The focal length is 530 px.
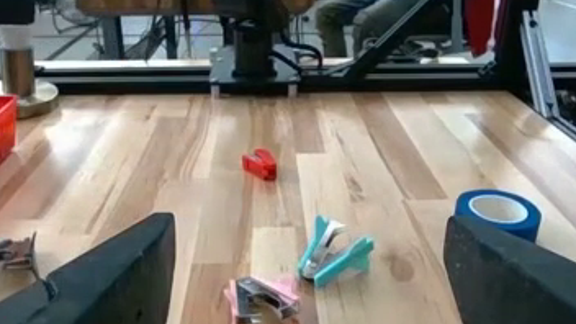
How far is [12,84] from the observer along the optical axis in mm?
660

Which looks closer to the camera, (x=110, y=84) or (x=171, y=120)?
(x=171, y=120)

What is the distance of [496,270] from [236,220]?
0.370 metres

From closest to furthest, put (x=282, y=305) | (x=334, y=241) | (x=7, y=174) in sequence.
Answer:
(x=282, y=305) → (x=334, y=241) → (x=7, y=174)

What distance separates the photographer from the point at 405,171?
1.757 ft

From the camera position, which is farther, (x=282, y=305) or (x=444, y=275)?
(x=444, y=275)

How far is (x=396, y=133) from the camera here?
0.624m

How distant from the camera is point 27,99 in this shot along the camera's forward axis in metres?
0.666

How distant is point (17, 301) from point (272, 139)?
53.6 centimetres

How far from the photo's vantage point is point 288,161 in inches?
21.79

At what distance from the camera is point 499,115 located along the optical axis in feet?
2.215

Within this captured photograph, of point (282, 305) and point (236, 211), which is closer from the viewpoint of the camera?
point (282, 305)

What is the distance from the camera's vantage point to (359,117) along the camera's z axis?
667 millimetres

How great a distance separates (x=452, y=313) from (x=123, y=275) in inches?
12.40

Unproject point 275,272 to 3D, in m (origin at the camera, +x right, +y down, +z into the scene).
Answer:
(-0.009, 0.080, 0.388)

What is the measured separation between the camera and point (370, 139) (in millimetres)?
603

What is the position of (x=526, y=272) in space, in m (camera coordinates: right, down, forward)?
(0.036, 0.017, 0.082)

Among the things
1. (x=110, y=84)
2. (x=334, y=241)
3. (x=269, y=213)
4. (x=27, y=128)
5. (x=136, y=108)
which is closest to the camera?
(x=334, y=241)

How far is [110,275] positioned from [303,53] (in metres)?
0.755

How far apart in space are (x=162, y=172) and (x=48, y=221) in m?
0.122

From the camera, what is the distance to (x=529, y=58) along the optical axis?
70.9cm

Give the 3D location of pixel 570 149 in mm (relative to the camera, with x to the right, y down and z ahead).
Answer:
(304, -13, 583)

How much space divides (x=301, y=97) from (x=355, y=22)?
1238mm
